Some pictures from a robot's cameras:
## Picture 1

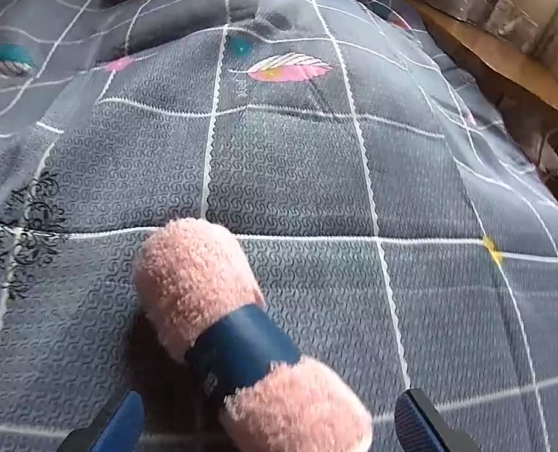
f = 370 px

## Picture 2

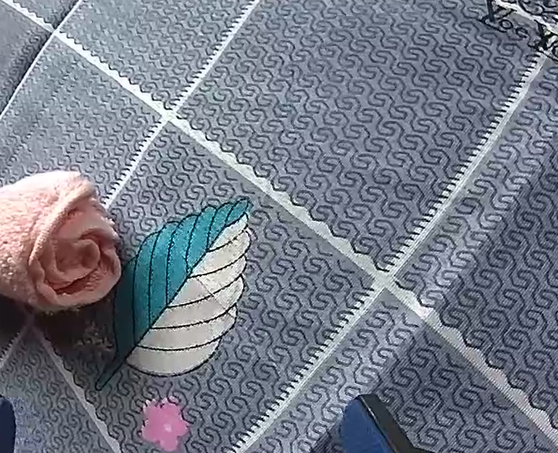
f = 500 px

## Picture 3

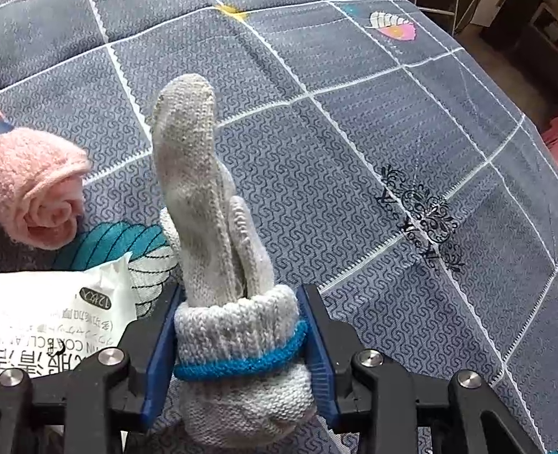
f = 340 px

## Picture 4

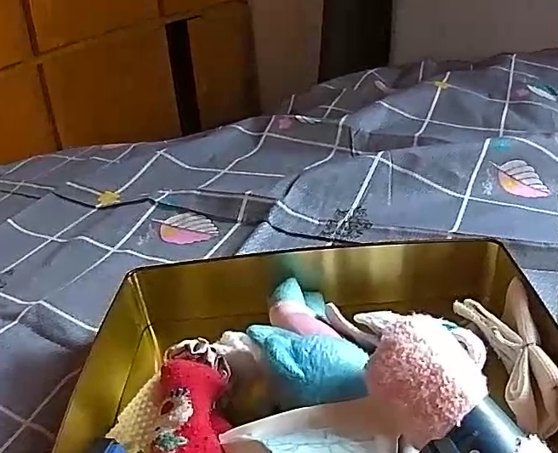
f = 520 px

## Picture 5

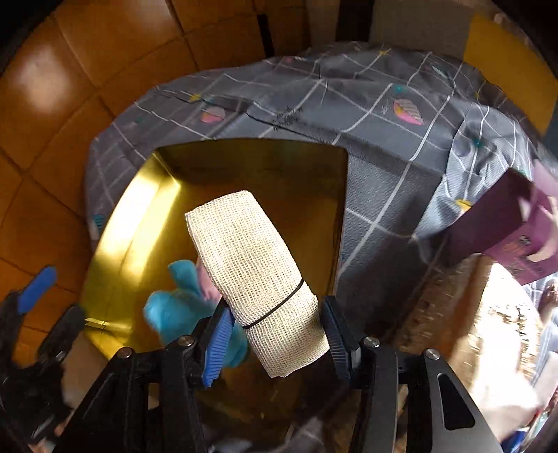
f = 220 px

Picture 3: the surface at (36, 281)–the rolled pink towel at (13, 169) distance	4.8 centimeters
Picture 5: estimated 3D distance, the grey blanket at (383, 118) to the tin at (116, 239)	45.4 centimeters
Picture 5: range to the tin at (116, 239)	23.3 centimeters
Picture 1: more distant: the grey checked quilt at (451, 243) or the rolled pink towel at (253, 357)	the grey checked quilt
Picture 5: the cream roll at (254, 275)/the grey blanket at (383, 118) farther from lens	the grey blanket
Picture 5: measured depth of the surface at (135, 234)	26.6 centimeters
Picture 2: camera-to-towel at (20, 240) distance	14.9 centimeters
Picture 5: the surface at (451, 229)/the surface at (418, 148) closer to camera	the surface at (451, 229)
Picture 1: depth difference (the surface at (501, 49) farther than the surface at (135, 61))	46.4 centimeters
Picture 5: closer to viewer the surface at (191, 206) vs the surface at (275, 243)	the surface at (275, 243)
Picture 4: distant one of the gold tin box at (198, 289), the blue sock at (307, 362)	the gold tin box
